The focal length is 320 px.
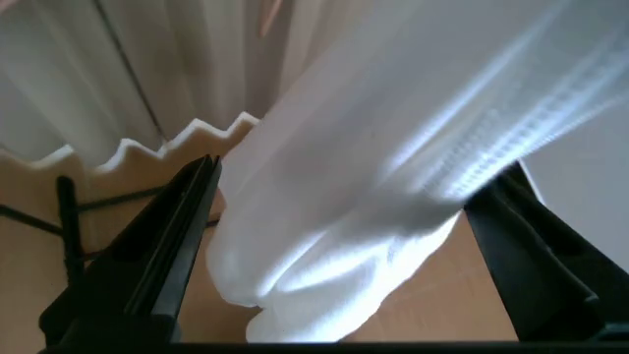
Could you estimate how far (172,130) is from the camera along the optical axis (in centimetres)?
111.7

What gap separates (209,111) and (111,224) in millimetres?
500

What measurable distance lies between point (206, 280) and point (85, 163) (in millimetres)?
591

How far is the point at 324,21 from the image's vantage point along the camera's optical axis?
93.1 centimetres

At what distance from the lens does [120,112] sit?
94.9 centimetres

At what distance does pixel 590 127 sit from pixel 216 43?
1278 mm

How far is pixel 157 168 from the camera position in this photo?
1.165 meters

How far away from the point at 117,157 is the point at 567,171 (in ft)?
5.553

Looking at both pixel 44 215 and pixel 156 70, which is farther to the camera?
pixel 44 215

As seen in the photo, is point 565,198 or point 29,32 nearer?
point 29,32

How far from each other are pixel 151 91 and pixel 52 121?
264 mm

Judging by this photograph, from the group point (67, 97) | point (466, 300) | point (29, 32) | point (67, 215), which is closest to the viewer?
point (29, 32)

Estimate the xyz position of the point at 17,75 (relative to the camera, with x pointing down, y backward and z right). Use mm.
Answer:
(-226, -708, -657)

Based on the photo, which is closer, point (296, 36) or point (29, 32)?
point (29, 32)

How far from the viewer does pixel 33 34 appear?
2.204 feet

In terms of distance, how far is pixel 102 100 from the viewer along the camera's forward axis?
0.917m

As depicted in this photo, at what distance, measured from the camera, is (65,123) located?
0.885 meters

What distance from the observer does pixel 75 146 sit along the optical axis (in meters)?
0.970

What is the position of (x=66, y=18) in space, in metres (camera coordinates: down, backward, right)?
(-0.317, -0.636, -0.493)

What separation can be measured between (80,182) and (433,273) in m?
1.319

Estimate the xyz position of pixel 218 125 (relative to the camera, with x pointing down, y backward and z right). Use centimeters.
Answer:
(-19.4, -120.5, -35.5)

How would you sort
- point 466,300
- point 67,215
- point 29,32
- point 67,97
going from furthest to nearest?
point 466,300 > point 67,215 > point 67,97 > point 29,32

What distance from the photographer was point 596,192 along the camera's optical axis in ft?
3.837
